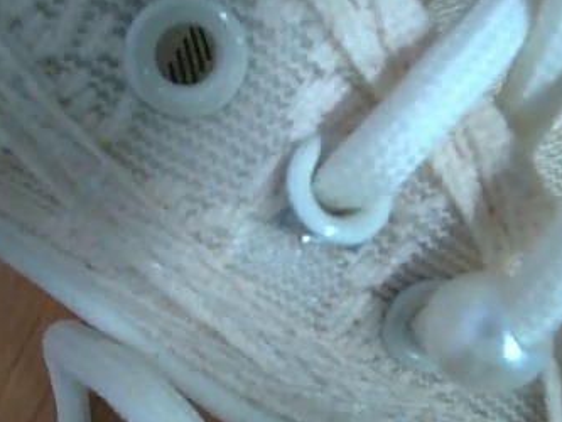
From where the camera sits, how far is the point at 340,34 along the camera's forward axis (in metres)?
0.067

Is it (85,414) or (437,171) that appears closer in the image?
(437,171)

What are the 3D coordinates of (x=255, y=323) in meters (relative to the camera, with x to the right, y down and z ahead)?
(-0.003, 0.012, 0.072)

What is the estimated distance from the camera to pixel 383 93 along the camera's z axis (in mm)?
68

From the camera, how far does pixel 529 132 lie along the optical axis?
2.65 inches

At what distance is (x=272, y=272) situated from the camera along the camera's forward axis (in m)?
0.071

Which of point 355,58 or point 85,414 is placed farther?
point 85,414

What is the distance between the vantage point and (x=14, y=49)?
2.65 inches

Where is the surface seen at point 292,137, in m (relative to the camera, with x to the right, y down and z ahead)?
(0.001, -0.008, 0.069)

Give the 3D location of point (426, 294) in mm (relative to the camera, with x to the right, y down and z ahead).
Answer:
(15, 9, 70)

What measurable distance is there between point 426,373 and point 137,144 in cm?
4.0

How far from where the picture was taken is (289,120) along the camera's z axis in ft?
0.225

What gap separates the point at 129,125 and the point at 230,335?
0.025 meters

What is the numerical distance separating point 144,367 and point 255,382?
0.041 ft

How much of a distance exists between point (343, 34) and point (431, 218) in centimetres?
2.1

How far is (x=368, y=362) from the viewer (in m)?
0.072

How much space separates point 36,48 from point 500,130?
0.048m

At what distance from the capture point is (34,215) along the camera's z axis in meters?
0.070

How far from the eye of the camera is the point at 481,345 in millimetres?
64

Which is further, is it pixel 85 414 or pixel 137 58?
pixel 85 414
